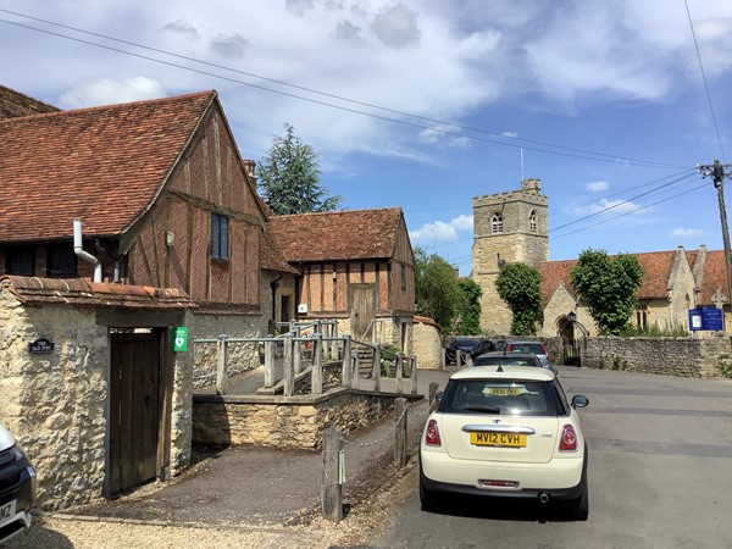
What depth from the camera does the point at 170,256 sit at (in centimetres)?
1290

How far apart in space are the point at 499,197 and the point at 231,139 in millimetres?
50836

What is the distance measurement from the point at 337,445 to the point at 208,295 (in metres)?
8.77

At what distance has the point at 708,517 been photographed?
6434 mm

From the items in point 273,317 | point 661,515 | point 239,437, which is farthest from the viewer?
point 273,317

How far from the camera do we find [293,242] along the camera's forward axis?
2531 cm

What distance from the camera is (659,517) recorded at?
6426mm

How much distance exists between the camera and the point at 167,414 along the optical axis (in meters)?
8.23

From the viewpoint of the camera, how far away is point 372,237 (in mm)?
24656

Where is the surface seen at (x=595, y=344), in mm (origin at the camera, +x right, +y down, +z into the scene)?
(12848, 3919, 34000)

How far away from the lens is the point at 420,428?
12367mm

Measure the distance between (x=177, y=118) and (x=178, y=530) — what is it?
423 inches

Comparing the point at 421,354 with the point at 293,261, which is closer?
the point at 293,261

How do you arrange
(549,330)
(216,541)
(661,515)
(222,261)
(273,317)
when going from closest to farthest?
(216,541) → (661,515) → (222,261) → (273,317) → (549,330)

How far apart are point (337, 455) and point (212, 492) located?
88.0 inches

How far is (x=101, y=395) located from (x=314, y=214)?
2086 centimetres

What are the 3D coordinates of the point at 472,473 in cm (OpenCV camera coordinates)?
(108, 201, 613)

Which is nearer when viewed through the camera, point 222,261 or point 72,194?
point 72,194

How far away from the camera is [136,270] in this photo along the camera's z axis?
1178 cm

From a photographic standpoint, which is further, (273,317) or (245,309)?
(273,317)

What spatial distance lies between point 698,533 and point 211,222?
1161cm

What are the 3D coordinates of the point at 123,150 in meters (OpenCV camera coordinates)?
(-5.41, -2.77, 13.60)

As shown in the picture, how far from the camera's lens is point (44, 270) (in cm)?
1165
